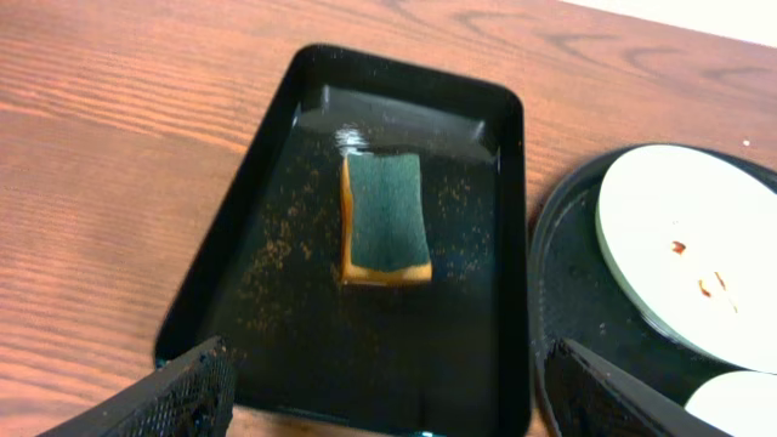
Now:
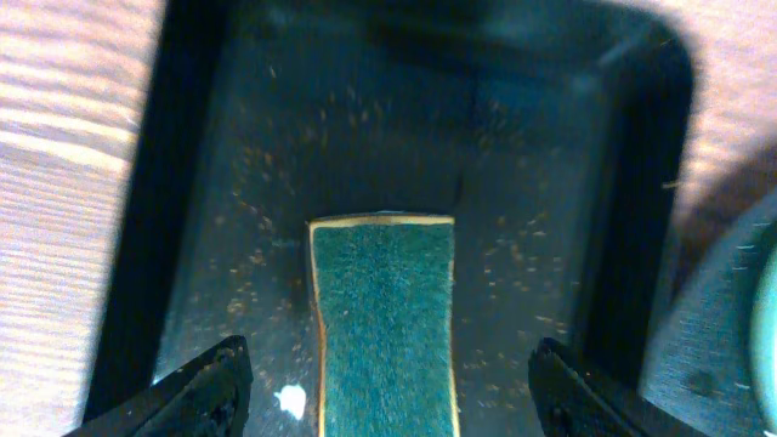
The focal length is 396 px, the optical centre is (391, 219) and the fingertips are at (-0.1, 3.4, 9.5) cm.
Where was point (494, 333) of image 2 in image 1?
[448, 233]
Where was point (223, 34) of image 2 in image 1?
[302, 94]
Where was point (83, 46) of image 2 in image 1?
[225, 98]
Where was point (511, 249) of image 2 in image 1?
[452, 193]
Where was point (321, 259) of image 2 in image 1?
[351, 163]
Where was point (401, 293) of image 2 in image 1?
[393, 182]
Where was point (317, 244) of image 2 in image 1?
[349, 159]
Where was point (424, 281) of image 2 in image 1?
[405, 176]
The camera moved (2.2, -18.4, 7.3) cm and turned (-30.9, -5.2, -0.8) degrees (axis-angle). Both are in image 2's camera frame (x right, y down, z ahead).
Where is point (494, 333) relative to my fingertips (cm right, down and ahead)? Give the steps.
In image 1: (448, 233)
Lens distortion: small
With the camera's turn undone = (448, 233) rotated by (30.9, 5.2, 0.8) degrees = (499, 0)
Disparity in y = 0 - 333 = -333 px
Pixels from centre = 0 - 219 = -219 px
Depth = (focal length × move down - pixels from centre × move ahead) / disparity = (396 × (-18.4) - (-219) × 7.3) / (-333) = (-7286.4 - (-1598.7)) / (-333) = -5687.7 / (-333) = 17.1 cm
Right of the camera = (x - centre x) × depth / focal length = (494 - 391) × 17.1 / 396 = 4.4 cm
Down from the camera = (y - centre y) × depth / focal length = (333 - 219) × 17.1 / 396 = 4.9 cm
Offset = (right, down, depth) - fingertips = (4.4, 4.9, 17.1) - (-0.1, 3.4, 9.5) = (4.5, 1.5, 7.6) cm
Is that point where the fingertips would close? no
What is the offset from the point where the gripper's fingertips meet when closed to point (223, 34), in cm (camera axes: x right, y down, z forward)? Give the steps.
In image 1: (302, 94)
Lens distortion: small
With the camera's turn undone = (302, 94) rotated by (30.9, 5.2, 0.8) degrees = (315, -222)
Disparity in y = -222 - 34 = -256 px
Pixels from centre = -222 - 219 = -441 px
Depth = (focal length × move down - pixels from centre × move ahead) / disparity = (396 × (-18.4) - (-441) × 7.3) / (-256) = (-7286.4 - (-3219.3)) / (-256) = -4067.1 / (-256) = 15.9 cm
Right of the camera = (x - centre x) × depth / focal length = (223 - 391) × 15.9 / 396 = -6.7 cm
Down from the camera = (y - centre y) × depth / focal length = (34 - 219) × 15.9 / 396 = -7.4 cm
Offset = (right, down, depth) - fingertips = (-6.7, -7.4, 15.9) - (-0.1, 3.4, 9.5) = (-6.6, -10.8, 6.4) cm
Is that point where the fingertips would close? no
